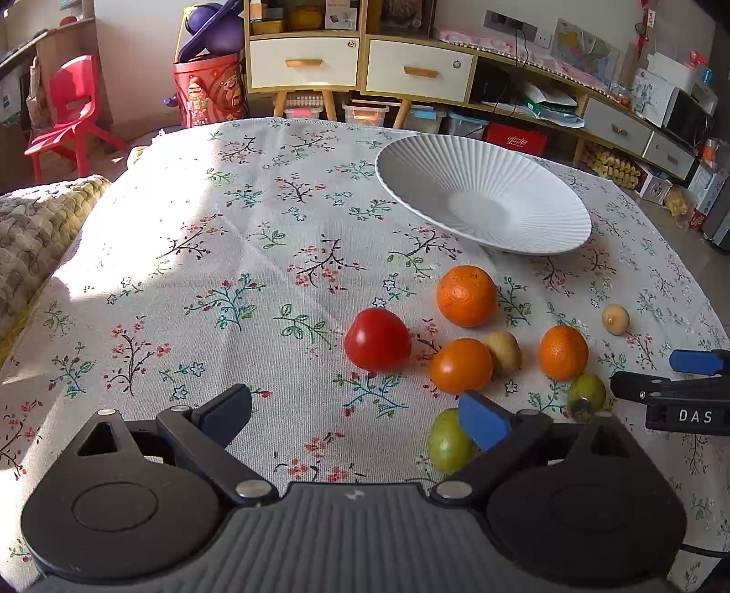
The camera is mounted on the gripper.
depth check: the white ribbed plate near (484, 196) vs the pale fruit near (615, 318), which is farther white ribbed plate
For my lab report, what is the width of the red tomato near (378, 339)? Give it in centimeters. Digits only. 3.8
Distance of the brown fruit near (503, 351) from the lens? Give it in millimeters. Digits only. 189
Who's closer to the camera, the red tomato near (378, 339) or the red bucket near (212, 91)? red tomato
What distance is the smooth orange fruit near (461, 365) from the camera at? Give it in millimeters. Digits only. 179
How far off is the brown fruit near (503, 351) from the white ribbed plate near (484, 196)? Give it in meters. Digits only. 0.203
